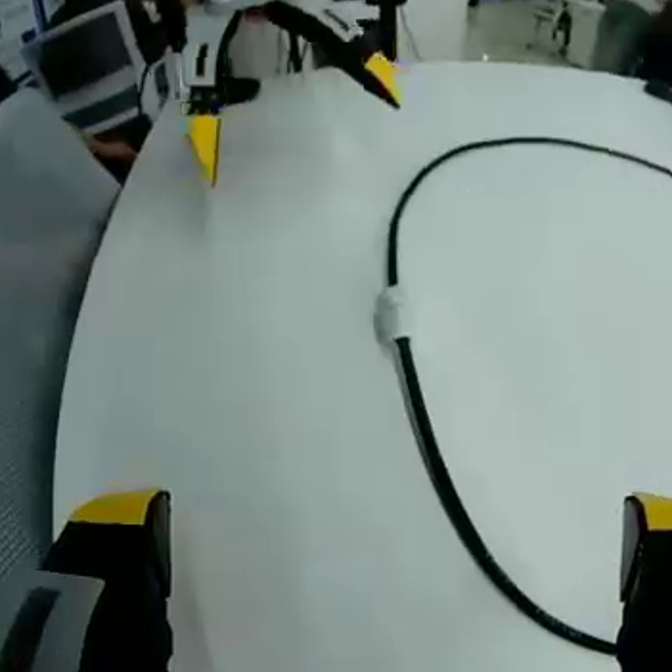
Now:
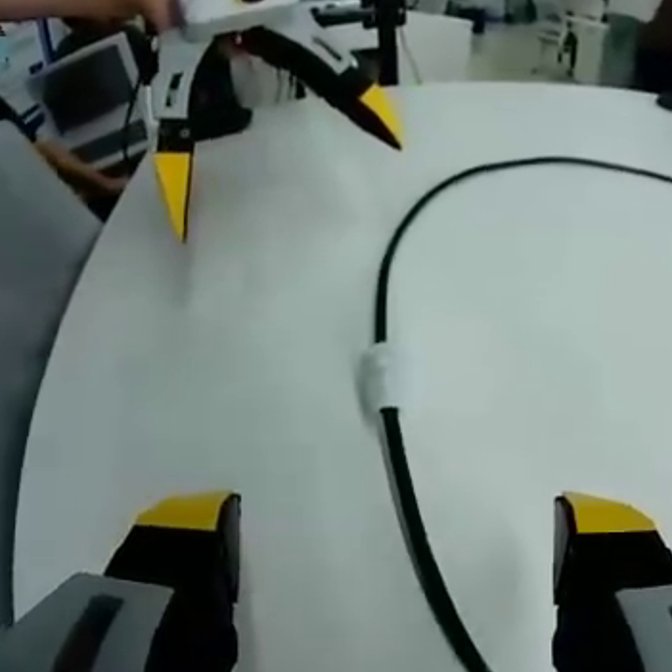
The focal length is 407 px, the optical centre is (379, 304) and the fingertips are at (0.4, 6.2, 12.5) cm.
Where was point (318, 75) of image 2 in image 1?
[328, 41]
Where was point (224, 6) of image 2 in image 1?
out of view
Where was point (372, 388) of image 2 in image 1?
[387, 321]
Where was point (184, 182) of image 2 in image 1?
[214, 142]
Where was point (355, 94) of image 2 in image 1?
[360, 59]
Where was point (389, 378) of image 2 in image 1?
[402, 314]
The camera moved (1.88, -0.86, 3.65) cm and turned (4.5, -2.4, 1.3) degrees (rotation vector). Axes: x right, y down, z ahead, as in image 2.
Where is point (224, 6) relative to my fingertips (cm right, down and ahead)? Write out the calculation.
Same point in image 1: out of view, so can't triangulate
Estimated depth ≈ 17.1 cm
Right of the camera ≈ -8.7 cm
Down from the camera ≈ -16.7 cm
From the fingertips = (right, down, depth) - fingertips = (-8.7, -16.7, 17.1) - (0.4, 6.2, 12.5) = (-9.1, -22.9, 4.6) cm
Between the fingers? no
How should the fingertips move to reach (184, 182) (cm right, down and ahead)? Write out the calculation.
Same point in image 1: (214, 142)
Lens distortion: too large to triangulate
Estimated depth ≈ 19.7 cm
Right of the camera ≈ -10.6 cm
Down from the camera ≈ -6.6 cm
From the fingertips = (right, down, depth) - fingertips = (-10.6, -6.6, 19.7) - (0.4, 6.2, 12.5) = (-11.0, -12.8, 7.2) cm
Between the fingers? no
